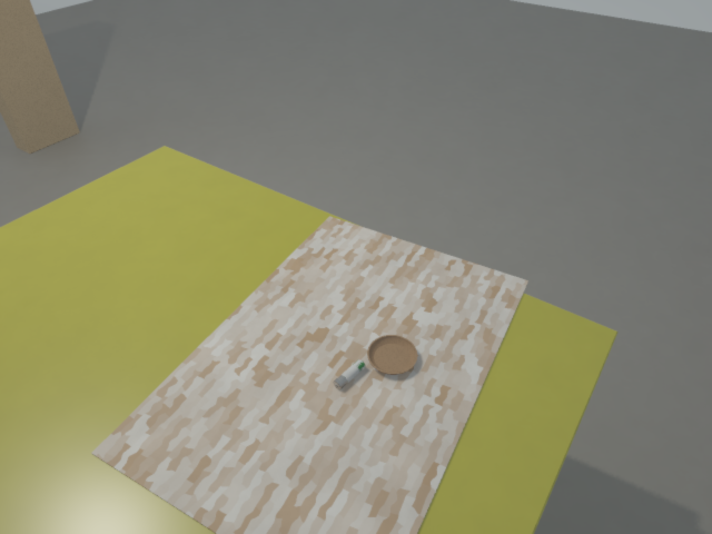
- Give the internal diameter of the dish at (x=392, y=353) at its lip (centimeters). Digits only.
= 6.6
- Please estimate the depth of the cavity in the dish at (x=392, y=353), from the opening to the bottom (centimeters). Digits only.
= 0.9
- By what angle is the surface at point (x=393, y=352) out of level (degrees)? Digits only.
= 0
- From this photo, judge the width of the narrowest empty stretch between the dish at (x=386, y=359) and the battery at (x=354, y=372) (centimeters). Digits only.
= 0.7
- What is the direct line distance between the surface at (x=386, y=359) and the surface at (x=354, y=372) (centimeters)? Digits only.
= 5.4
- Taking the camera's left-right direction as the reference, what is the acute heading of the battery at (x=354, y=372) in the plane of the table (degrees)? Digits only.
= 48
